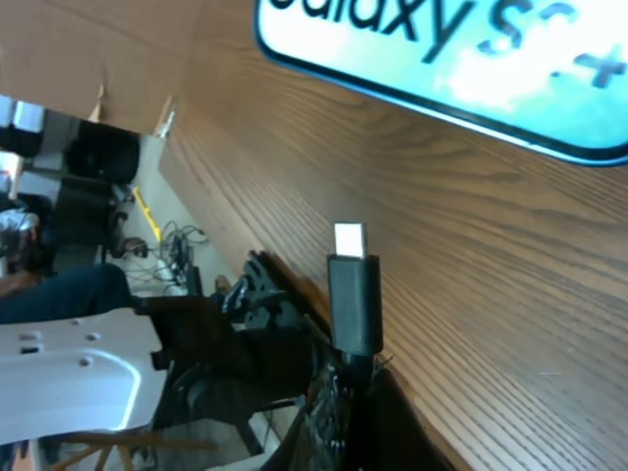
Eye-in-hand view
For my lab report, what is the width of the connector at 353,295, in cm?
1.1
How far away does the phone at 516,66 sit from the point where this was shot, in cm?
5.6
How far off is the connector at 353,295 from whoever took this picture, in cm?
8.7
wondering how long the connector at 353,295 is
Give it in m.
0.029
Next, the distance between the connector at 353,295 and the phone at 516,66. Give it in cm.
5.2
